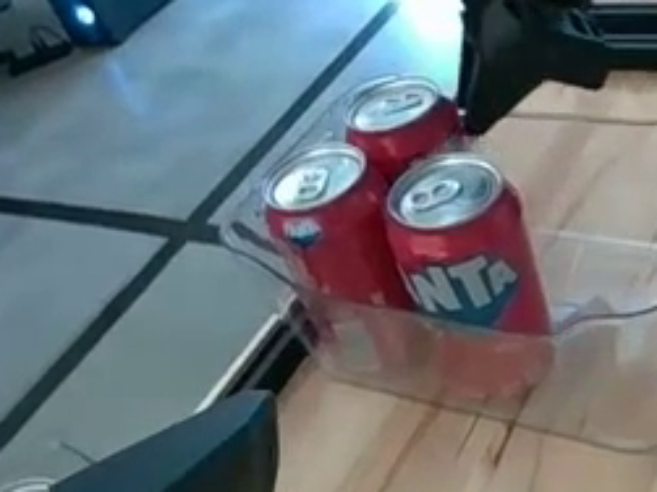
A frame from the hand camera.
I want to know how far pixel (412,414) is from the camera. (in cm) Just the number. 46.3
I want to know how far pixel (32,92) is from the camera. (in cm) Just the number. 350.0
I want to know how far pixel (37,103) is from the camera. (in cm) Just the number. 339.1
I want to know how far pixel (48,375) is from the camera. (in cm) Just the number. 208.3
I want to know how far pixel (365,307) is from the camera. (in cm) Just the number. 42.4
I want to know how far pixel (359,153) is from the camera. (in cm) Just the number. 44.3
